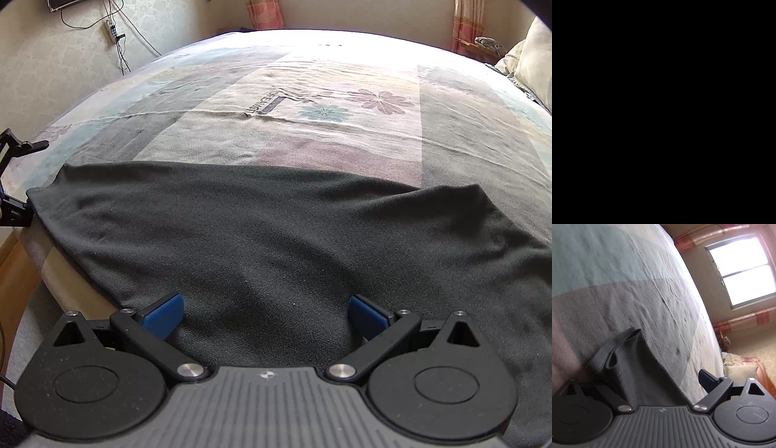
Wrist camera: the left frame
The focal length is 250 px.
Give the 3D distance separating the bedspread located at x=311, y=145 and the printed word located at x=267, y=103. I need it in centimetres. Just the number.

14.3

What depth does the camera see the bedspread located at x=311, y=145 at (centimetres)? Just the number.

26.4

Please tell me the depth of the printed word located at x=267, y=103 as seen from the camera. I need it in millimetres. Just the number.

352

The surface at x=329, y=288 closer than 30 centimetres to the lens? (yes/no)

Yes.

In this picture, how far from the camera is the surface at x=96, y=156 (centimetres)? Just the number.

34.5

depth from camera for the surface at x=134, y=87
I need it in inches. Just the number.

24.0

